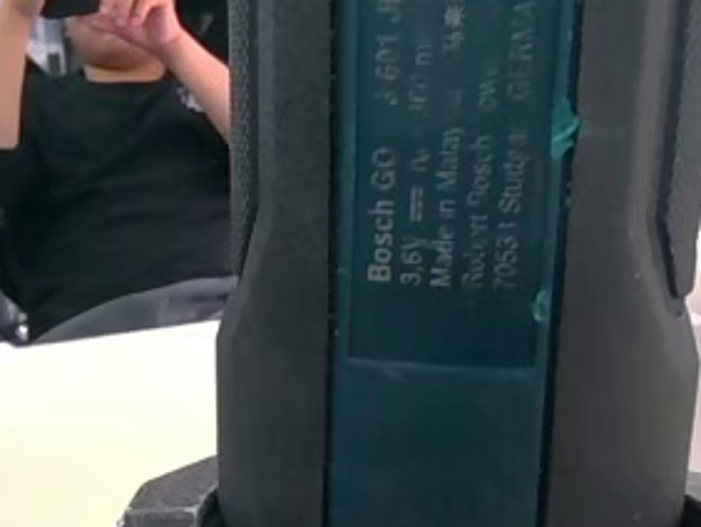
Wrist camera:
From the viewpoint of this photo, the point at column 612, row 309 is 64 millimetres away.
Seen from the camera, the point at column 617, row 28 lies at a depth of 62 millimetres.
The distance between the lens and the point at column 637, row 212 is 63 millimetres.
The point at column 647, row 229 lies at roughly 64 millimetres from the camera.
